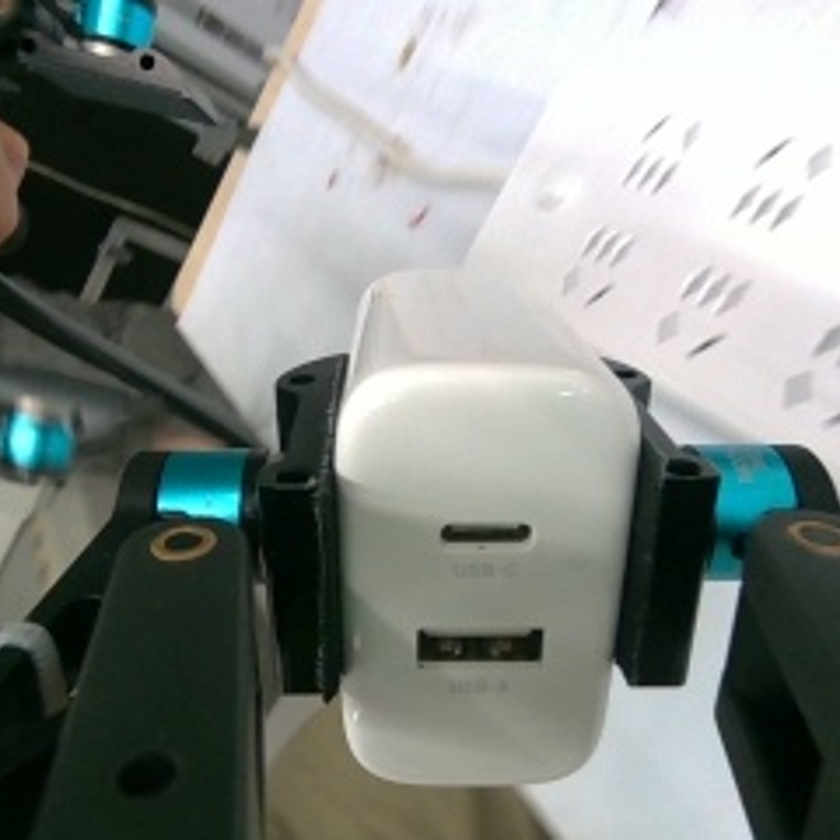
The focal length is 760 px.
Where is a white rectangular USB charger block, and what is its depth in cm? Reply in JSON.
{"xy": [488, 432], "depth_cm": 8.1}
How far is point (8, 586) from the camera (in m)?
2.81
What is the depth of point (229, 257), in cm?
52.2
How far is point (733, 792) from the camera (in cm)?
19.6
